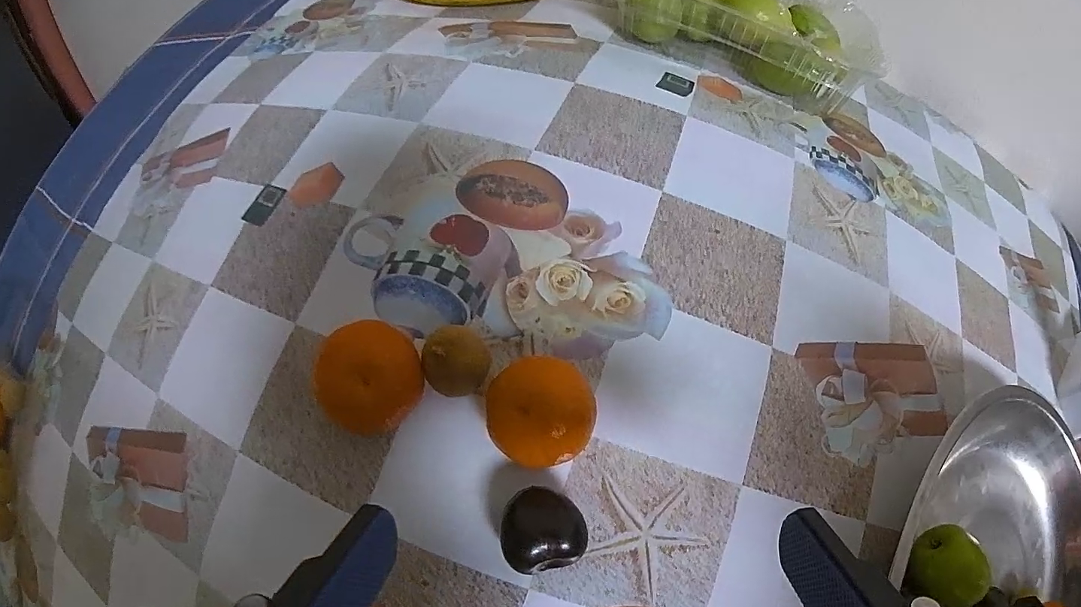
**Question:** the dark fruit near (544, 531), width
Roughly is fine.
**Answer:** Somewhere near 3 cm.

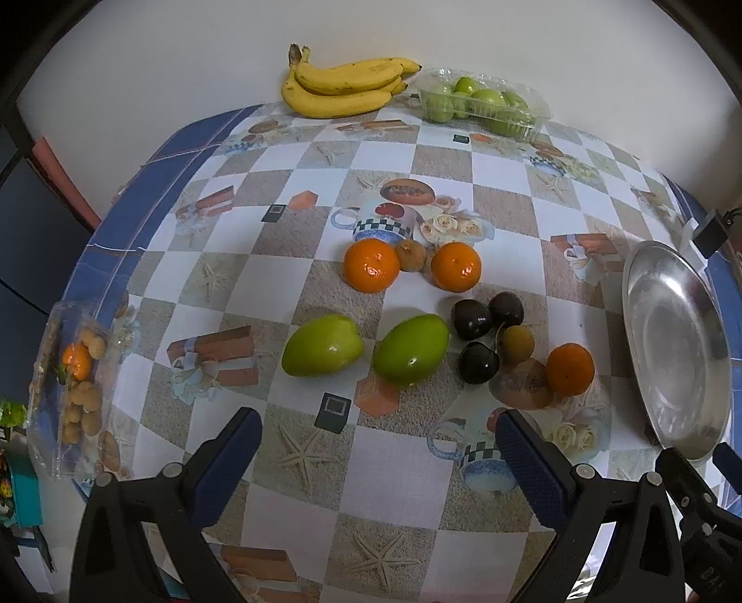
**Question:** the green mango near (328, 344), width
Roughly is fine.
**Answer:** Somewhere near 3 cm.

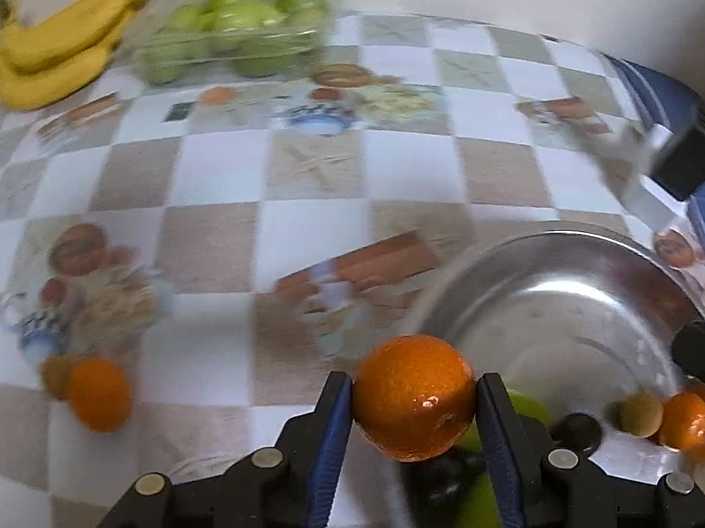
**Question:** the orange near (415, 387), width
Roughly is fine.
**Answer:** Somewhere near 4 cm.

